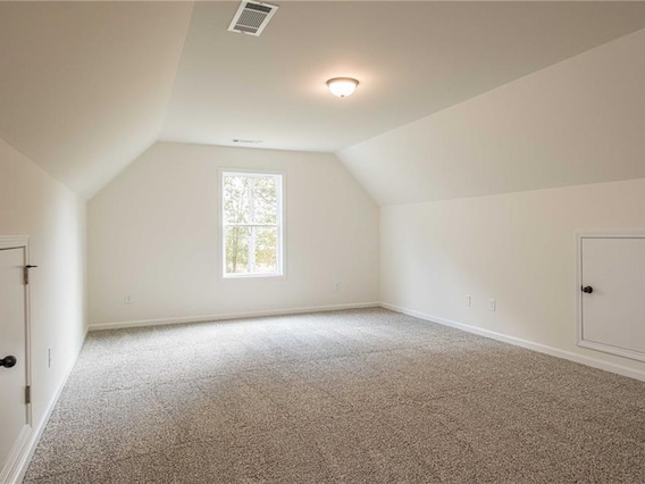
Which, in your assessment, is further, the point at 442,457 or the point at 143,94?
the point at 143,94

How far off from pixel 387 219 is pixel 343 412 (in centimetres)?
459

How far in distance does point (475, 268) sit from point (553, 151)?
1.87m

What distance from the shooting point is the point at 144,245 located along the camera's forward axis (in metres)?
6.15

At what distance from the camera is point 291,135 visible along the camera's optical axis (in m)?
5.86

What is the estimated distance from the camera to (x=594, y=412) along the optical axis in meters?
3.05

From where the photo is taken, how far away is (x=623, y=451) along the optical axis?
99.3 inches

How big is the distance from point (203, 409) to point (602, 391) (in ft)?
9.79

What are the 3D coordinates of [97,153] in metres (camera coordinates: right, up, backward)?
(-1.90, 0.74, -3.91)

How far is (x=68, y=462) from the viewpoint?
2530 millimetres

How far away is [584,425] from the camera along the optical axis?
2856 millimetres

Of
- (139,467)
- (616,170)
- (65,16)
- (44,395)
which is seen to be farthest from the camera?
(616,170)

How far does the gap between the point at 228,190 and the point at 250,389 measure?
147 inches

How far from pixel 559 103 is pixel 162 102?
11.0 feet

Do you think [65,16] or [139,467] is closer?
[65,16]

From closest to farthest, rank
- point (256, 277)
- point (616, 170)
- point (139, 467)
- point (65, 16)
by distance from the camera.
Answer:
point (65, 16), point (139, 467), point (616, 170), point (256, 277)

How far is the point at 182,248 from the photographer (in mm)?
6345

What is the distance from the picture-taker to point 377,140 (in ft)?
19.4

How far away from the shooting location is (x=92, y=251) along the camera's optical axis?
19.4 feet

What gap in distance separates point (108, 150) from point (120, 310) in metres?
2.67

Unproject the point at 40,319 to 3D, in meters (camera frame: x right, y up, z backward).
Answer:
(-1.84, -0.51, -3.02)

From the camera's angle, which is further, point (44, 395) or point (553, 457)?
point (44, 395)

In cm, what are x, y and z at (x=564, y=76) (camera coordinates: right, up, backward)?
(181, 123, -338)
